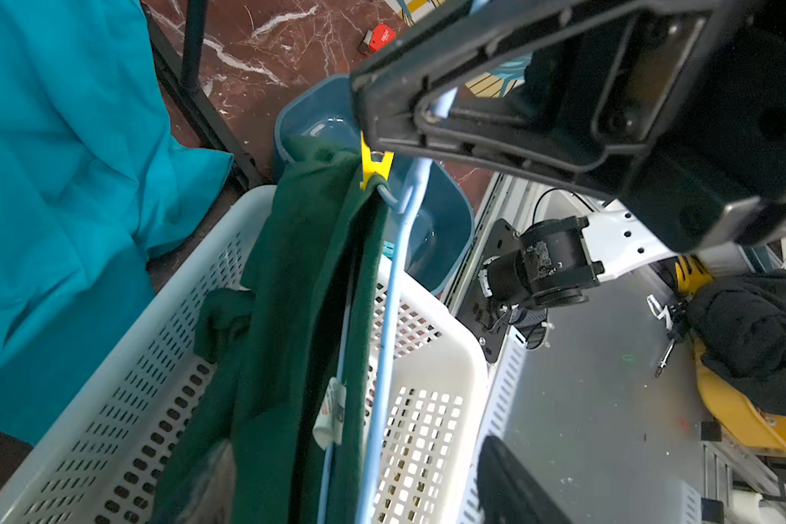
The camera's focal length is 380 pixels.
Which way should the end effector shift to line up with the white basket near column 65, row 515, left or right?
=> Left.
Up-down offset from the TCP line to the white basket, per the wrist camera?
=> 179 mm down.
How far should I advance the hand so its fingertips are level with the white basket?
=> 84 mm.
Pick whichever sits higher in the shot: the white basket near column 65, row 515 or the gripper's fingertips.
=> The gripper's fingertips.
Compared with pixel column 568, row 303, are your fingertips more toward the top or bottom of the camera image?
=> Bottom.
